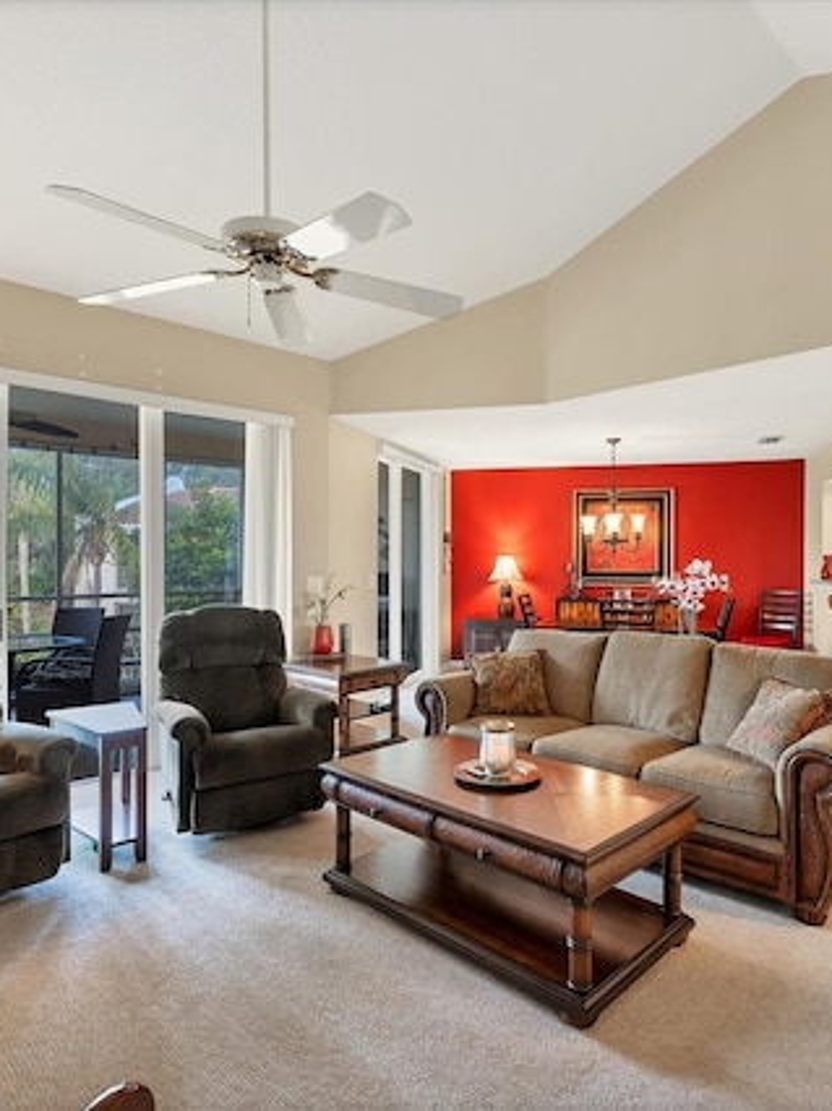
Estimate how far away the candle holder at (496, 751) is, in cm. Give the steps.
Endpoints: (498, 720), (498, 775)
Real span ≈ 21.0 cm
Span in pixels = 775 - 720 = 55 px
Focal length ≈ 750 px
Depth = focal length · real span / span in pixels = 750 · 21.0 / 55 = 286.4 cm
